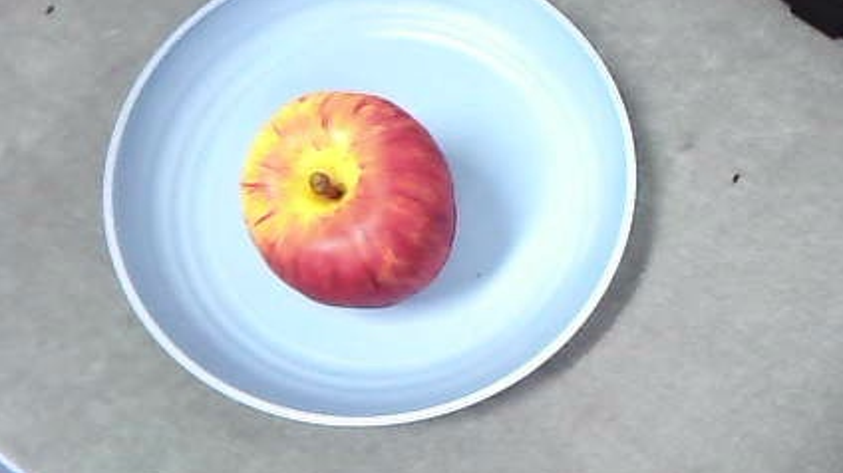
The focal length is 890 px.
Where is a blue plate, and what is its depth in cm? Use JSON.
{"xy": [434, 34], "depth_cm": 38.4}
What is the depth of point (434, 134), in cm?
37.4
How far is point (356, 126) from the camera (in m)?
0.291
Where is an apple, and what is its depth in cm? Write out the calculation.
Location: (346, 179)
Edge pixels: (347, 92), (347, 305)
Apparent size = 305 - 92 = 213 px
Physical size ≈ 7.0 cm
Depth = focal length * physical size / apparent size = 890 * 7.0 / 213 = 29.2 cm
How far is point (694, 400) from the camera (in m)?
0.344
